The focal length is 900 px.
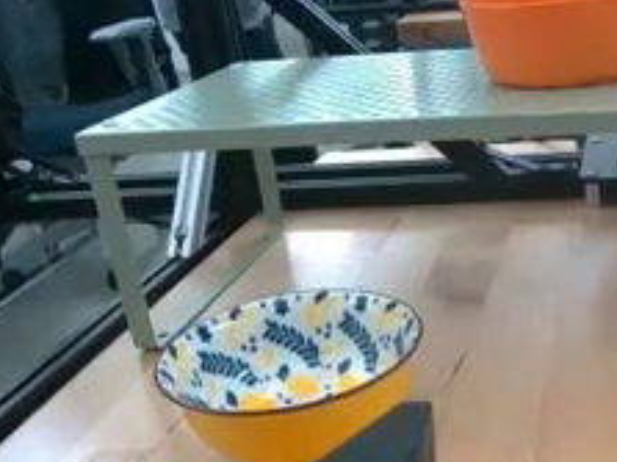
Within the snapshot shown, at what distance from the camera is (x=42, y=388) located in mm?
564

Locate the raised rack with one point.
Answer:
(383,95)

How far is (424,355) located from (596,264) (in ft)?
0.523

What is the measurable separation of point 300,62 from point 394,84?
0.156 meters

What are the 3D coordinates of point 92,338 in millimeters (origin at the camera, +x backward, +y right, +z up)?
(-619, -134, -71)

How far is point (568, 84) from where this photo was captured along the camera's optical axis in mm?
486

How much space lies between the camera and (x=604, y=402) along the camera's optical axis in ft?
1.381

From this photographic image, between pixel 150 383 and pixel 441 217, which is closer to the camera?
pixel 150 383

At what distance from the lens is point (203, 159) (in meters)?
0.792

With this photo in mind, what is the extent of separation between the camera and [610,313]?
0.510 metres

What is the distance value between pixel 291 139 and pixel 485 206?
0.301 meters

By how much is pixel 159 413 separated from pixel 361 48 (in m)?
0.403

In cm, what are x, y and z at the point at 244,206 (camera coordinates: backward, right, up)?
(-82.2, -5.0, 2.0)

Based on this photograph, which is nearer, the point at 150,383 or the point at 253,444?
the point at 253,444

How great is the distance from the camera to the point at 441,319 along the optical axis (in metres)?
0.551

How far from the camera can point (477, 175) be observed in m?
0.770

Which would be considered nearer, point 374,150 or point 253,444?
point 253,444

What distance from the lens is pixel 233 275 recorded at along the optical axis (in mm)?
688
